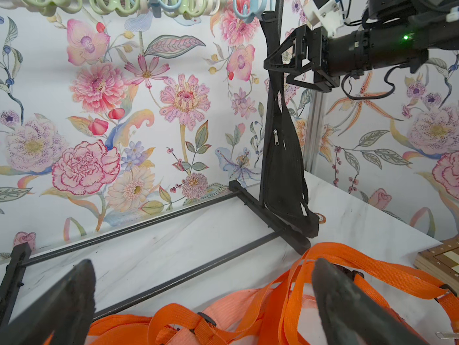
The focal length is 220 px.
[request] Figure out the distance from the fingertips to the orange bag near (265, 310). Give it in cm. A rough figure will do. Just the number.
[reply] 33
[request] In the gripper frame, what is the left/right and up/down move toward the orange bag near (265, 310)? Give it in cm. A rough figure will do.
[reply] 10 to the right, 28 down
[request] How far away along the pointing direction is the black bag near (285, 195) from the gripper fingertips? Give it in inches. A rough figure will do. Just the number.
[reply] 13
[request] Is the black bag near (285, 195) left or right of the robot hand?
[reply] right
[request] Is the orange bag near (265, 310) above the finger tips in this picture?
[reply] no
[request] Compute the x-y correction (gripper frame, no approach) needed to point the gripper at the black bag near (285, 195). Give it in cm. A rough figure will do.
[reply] 18 to the right, 23 down
